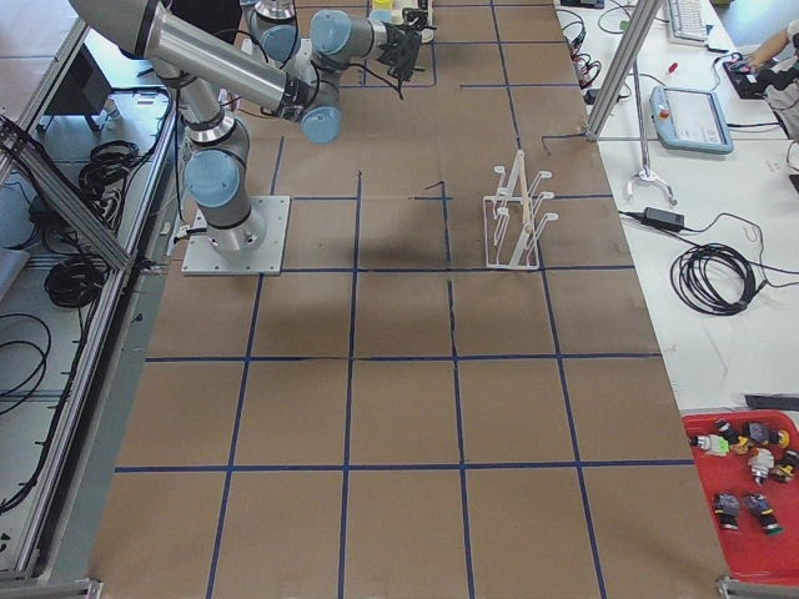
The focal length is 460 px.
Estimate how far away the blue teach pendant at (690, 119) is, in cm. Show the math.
Real span ≈ 24.0 cm
Opposite edges: (652, 115), (727, 123)
Span in the image = √((727 − 652)² + (123 − 115)²) = 75 px
Depth = focal length × real span ÷ span in the image = 460 × 24.0 ÷ 75 = 147.2 cm
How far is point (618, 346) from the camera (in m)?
1.07
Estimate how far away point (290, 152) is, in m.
1.39
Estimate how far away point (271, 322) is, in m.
1.11
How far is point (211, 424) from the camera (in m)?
0.99
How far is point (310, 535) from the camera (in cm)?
88.6
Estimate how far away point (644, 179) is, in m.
1.41
